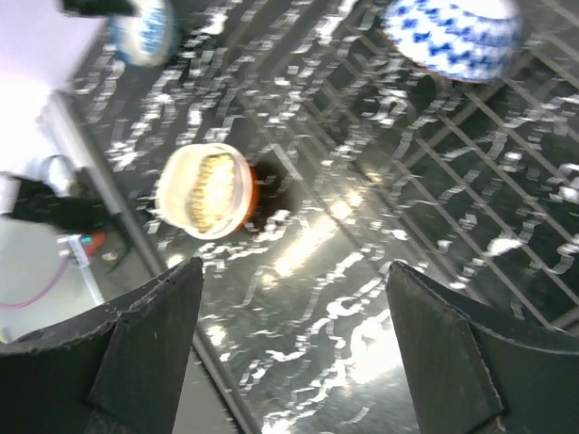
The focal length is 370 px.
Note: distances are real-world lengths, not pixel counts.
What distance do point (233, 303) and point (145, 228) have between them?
205 mm

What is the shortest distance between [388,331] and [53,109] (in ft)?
2.489

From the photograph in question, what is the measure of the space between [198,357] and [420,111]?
42.7 centimetres

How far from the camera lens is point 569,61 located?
1.072 feet

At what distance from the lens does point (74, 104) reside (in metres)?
0.716

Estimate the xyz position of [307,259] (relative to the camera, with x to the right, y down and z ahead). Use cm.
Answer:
(2.2, 5.1, 44.3)

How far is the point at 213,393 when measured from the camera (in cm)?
49.5

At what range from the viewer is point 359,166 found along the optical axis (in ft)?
1.374

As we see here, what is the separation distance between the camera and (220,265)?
20.01 inches

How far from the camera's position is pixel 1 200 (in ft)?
1.611

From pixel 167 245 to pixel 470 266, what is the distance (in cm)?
41.6

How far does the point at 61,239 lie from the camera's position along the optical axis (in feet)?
2.288

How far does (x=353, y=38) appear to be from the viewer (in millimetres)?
434

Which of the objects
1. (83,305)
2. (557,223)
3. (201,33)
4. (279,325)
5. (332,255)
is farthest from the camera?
(83,305)

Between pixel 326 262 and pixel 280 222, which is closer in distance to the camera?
pixel 326 262

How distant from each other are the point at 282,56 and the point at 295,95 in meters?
0.061

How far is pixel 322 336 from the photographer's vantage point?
1.397ft

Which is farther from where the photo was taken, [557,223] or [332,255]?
[332,255]

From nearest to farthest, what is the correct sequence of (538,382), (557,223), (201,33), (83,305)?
(538,382)
(557,223)
(201,33)
(83,305)

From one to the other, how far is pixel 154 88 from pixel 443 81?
0.446 m

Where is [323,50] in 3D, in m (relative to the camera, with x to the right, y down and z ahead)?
(0.042, -0.205, 0.452)

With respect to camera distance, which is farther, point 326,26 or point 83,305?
point 83,305

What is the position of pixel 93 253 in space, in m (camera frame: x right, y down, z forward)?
(-0.340, 0.064, 0.643)
